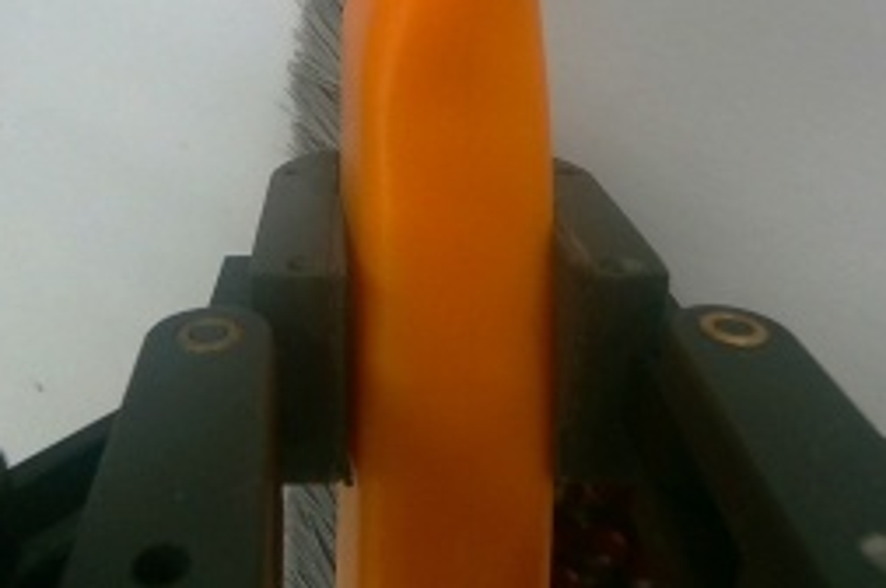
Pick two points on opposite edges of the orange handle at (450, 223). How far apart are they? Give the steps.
Actual size: about 2.2 cm
Edges: (349, 222), (552, 225)
Size in pixels = sqrt((552 - 349)^2 + (225 - 222)^2) = 203 px
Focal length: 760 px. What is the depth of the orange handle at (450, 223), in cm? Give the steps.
Depth = focal length * actual size / size in pixels = 760 * 2.2 / 203 = 8.2 cm
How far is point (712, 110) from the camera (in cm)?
12.2
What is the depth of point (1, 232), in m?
0.18
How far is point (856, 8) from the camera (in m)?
0.12
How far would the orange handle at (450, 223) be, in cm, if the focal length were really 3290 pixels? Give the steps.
Depth = focal length * actual size / size in pixels = 3290 * 2.2 / 203 = 35.7 cm
